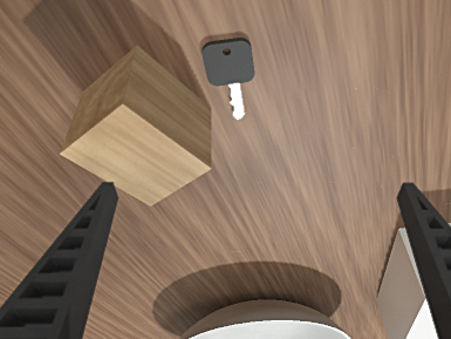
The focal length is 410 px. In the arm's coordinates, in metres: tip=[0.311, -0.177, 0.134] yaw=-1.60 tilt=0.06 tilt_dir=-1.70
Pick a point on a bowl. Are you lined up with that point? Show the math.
Bowl: at (264, 333)
Going straight down, the gripper lands at: (245, 64)
Error right in the picture ≈ 0.021 m
Error up in the picture ≈ -0.344 m
Picture right, in the arm's axes = (cos(yaw), sin(yaw)) = (cos(-1.60), sin(-1.60)) = (-0.029, -1.000)
Picture up, in the arm's axes = (-sin(yaw), cos(yaw)) = (1.000, -0.029)
Move = error right × picture right + error up × picture up = 0.021 × (-0.029, -1.000) + (-0.344) × (1.000, -0.029) = (-0.345, -0.011) m
New position = tip + move = (0.311, -0.177) + (-0.345, -0.011) = (-0.034, -0.188) m
Distance to move = √((-0.345)² + (-0.011)²) = 0.345 m
Lined up (within 0.02 m)? 0.345 ≥ 0.02, so no
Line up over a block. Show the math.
Block: at (141, 129)
Going straight down, the gripper lands at: (245, 64)
Error right in the picture ≈ -0.047 m
Error up in the picture ≈ -0.003 m
Picture right, in the arm's axes = (cos(yaw), sin(yaw)) = (cos(-1.60), sin(-1.60)) = (-0.029, -1.000)
Picture up, in the arm's axes = (-sin(yaw), cos(yaw)) = (1.000, -0.029)
Move = error right × picture right + error up × picture up = -0.047 × (-0.029, -1.000) + (-0.003) × (1.000, -0.029) = (-0.002, 0.047) m
New position = tip + move = (0.311, -0.177) + (-0.002, 0.047) = (0.309, -0.130) m
Distance to move = √((-0.002)² + 0.047²) = 0.047 m
Already lined up (within 0.02 m)? 0.047 ≥ 0.02, so no
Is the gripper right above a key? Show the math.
Key: at (230, 67)
Going straight down, the gripper lands at: (245, 64)
Error right in the picture ≈ -0.008 m
Error up in the picture ≈ -0.001 m
Picture right, in the arm's axes = (cos(yaw), sin(yaw)) = (cos(-1.60), sin(-1.60)) = (-0.029, -1.000)
Picture up, in the arm's axes = (-sin(yaw), cos(yaw)) = (1.000, -0.029)
Move = error right × picture right + error up × picture up = -0.008 × (-0.029, -1.000) + (-0.001) × (1.000, -0.029) = (-0.001, 0.008) m
New position = tip + move = (0.311, -0.177) + (-0.001, 0.008) = (0.310, -0.169) m
Distance to move = √((-0.001)² + 0.008²) = 0.008 m
Lined up (within 0.02 m)? 0.008 < 0.02, so yes
